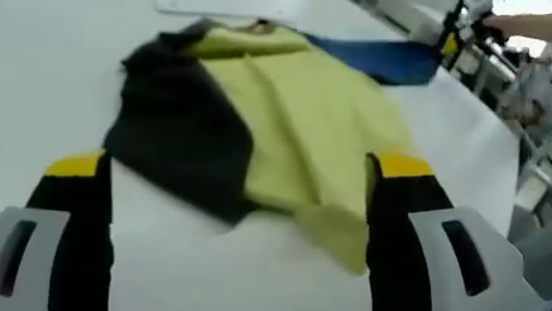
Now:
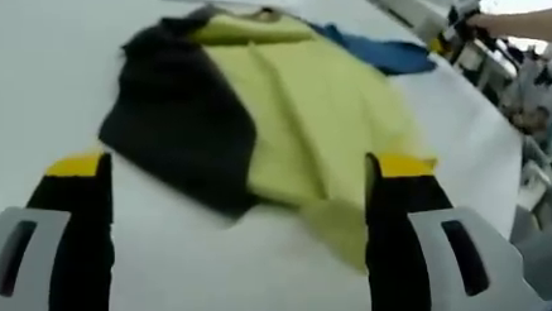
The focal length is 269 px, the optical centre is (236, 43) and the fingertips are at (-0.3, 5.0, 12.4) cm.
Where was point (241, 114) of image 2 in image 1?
[238, 125]
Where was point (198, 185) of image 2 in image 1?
[197, 192]
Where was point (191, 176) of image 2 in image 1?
[189, 184]
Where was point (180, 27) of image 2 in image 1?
[176, 41]
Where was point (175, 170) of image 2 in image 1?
[175, 179]
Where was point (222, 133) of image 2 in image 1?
[220, 144]
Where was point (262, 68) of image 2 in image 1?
[257, 80]
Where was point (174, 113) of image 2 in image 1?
[174, 125]
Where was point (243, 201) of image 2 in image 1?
[240, 207]
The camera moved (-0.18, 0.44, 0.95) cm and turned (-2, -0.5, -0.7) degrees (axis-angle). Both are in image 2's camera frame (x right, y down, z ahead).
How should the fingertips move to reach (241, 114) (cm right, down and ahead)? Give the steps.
Same point in image 1: (238, 125)
Lens distortion: small
With the camera's turn undone = (238, 125) rotated by (2, 0.5, 0.7) degrees = (239, 115)
Shift in x = 239 − 241 = -2 px, too small to triangulate
Estimated depth ≈ 20.3 cm
Right of the camera = (x − centre x) × depth ÷ focal length = (241 − 236) × 20.3 ÷ 269 = 0.4 cm
Down from the camera = (y − centre y) × depth ÷ focal length = (114 − 43) × 20.3 ÷ 269 = 5.4 cm
From the fingertips = (right, down, depth) − fingertips = (0.4, 5.4, 20.3) − (-0.3, 5.0, 12.4) = (0.7, 0.4, 7.9) cm
Between the fingers? no
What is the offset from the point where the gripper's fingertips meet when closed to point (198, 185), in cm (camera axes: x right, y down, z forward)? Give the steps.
Same point in image 1: (197, 192)
Lens distortion: too large to triangulate
Estimated depth ≈ 15.6 cm
Right of the camera ≈ -2.5 cm
Down from the camera ≈ 9.2 cm
From the fingertips = (right, down, depth) − fingertips = (-2.5, 9.2, 15.6) − (-0.3, 5.0, 12.4) = (-2.2, 4.2, 3.2) cm
Between the fingers? no
